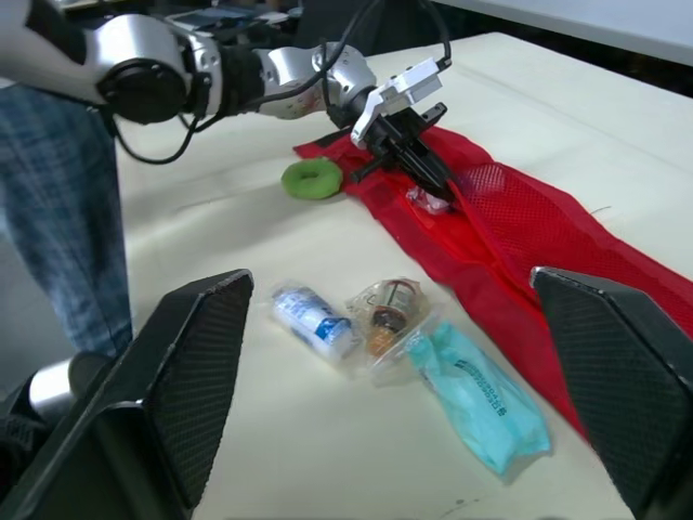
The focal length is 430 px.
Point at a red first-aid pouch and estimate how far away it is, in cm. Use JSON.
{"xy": [511, 224], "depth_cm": 38.7}
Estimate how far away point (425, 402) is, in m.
0.274
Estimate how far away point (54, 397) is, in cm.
35.9
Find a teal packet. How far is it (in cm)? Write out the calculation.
Location: (494, 416)
Opposite edges: (451, 420), (504, 373)
Span in pixels = √((504 − 451)² + (420 − 373)²) = 71 px
Physical span ≈ 4.5 cm
Distance = focal length × physical span / span in pixels = 430 × 4.5 / 71 = 27.3 cm
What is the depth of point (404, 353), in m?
0.302
